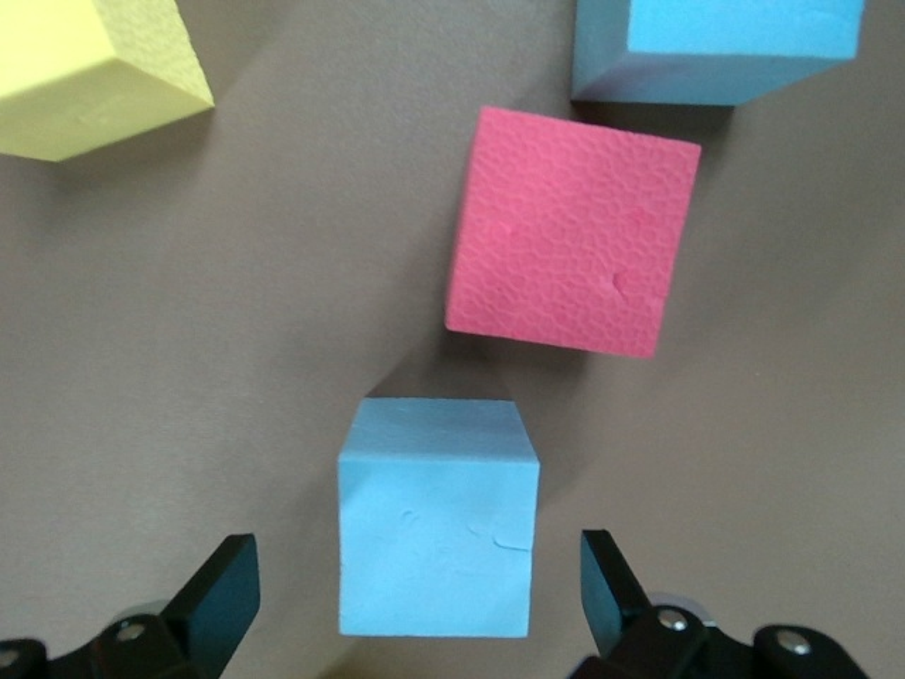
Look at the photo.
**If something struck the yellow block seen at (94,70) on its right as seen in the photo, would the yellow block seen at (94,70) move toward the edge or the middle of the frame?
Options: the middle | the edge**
the edge

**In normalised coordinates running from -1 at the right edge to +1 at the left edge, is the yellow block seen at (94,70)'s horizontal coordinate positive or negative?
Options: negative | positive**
positive

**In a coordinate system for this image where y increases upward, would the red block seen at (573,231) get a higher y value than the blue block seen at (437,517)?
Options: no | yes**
yes

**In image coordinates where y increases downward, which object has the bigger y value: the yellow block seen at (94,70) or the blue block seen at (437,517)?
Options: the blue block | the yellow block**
the blue block

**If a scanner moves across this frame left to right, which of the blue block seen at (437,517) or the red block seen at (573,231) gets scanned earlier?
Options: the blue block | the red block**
the blue block

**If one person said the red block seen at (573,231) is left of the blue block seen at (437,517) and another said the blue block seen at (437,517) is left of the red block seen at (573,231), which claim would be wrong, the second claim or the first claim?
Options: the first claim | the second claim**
the first claim

